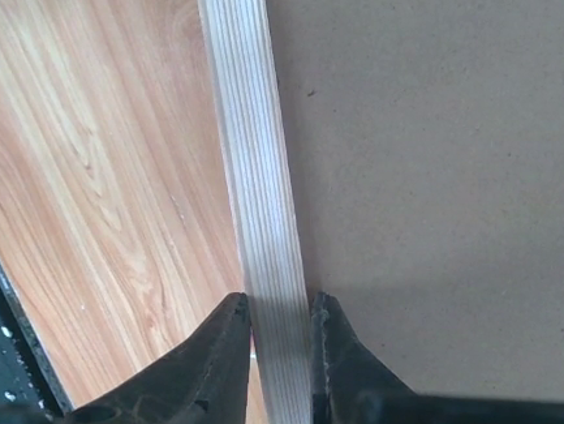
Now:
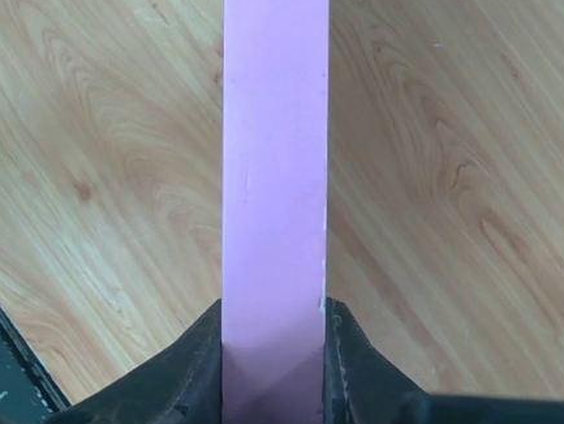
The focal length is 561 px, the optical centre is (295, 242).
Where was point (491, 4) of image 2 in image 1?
out of view
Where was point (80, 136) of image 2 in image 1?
out of view
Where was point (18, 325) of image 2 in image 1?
out of view
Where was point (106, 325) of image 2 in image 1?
[66, 183]
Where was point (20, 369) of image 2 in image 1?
out of view
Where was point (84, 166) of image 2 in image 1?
out of view
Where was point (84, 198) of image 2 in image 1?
out of view
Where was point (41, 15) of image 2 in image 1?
out of view
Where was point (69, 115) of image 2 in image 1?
out of view
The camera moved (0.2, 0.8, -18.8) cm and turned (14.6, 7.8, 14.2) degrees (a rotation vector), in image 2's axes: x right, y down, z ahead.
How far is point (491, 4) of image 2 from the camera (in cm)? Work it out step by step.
Same point in image 1: out of view, so can't triangulate
Estimated depth ≈ 42.6 cm
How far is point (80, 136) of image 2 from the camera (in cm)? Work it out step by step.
Same point in image 1: out of view, so can't triangulate
Estimated depth ≈ 45.2 cm
